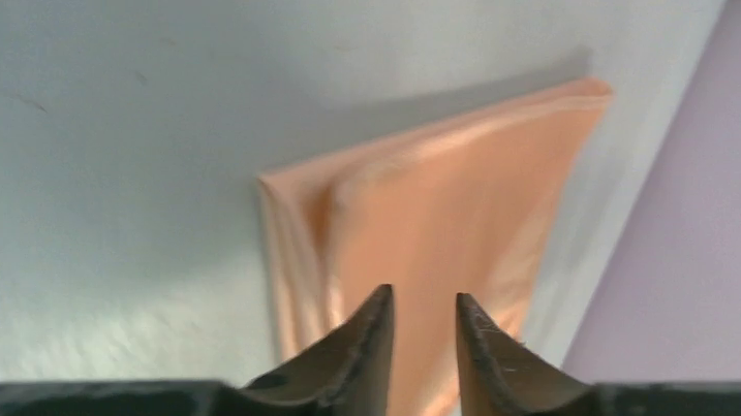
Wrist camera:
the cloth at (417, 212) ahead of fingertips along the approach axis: 4.7 centimeters.
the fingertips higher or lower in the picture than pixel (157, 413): Higher.
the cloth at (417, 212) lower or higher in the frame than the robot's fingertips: Higher.
